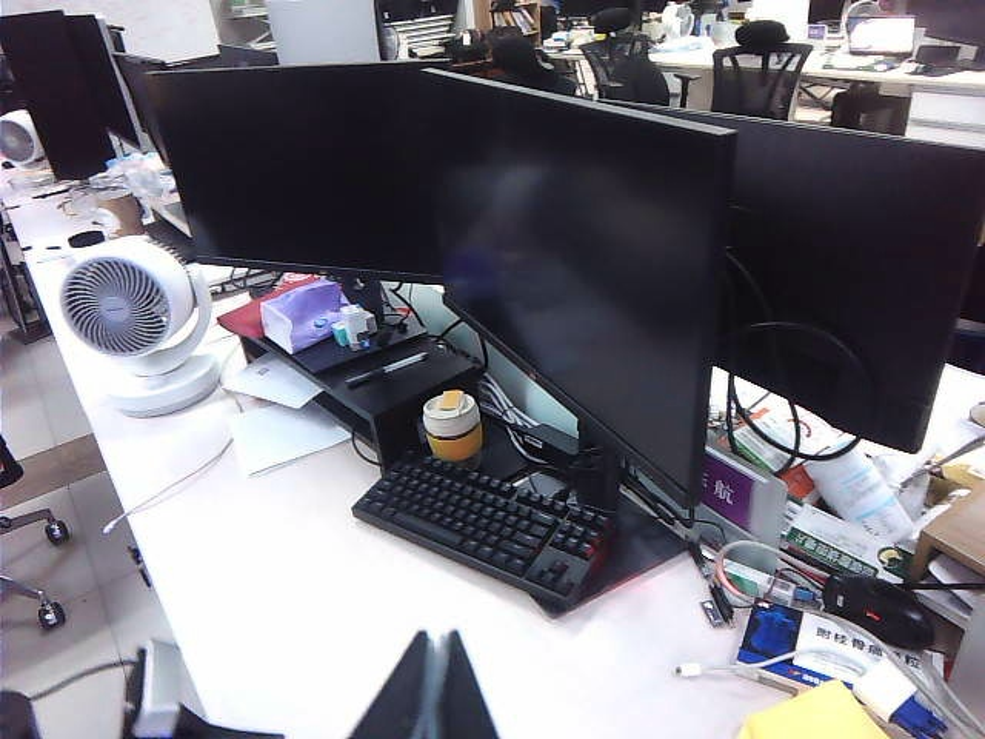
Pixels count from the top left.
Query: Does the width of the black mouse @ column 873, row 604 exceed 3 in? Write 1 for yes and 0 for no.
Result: 0
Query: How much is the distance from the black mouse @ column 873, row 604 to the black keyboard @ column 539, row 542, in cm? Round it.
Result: 38 cm
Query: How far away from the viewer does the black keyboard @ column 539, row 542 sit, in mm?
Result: It's about 888 mm away.
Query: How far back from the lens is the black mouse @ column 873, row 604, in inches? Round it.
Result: I'd say 29 in.
